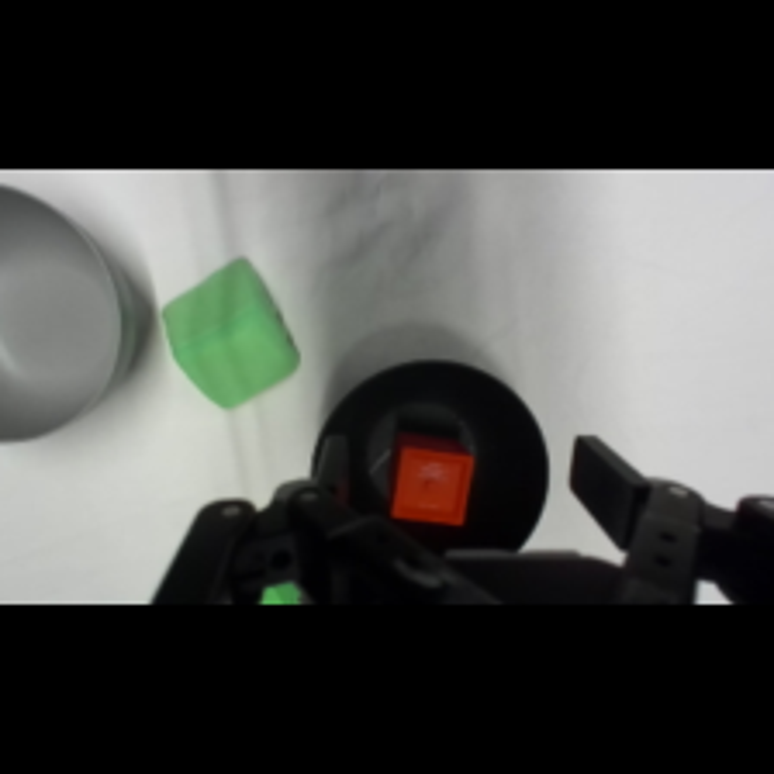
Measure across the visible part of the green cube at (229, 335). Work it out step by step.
Actual size ≈ 9.5 cm
Opposite edges: (198, 286), (262, 388)
Apparent size = √((262 − 198)² + (388 − 286)²) = 120 px
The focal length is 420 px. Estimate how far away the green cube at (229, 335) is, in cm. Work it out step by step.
Depth = focal length × actual size ÷ apparent size = 420 × 9.5 ÷ 120 = 33.2 cm
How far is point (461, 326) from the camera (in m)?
0.35
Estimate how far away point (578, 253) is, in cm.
34.6
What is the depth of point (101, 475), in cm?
35.9
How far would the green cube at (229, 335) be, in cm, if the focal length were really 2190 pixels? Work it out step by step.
Depth = focal length × actual size ÷ apparent size = 2190 × 9.5 ÷ 120 = 173.4 cm
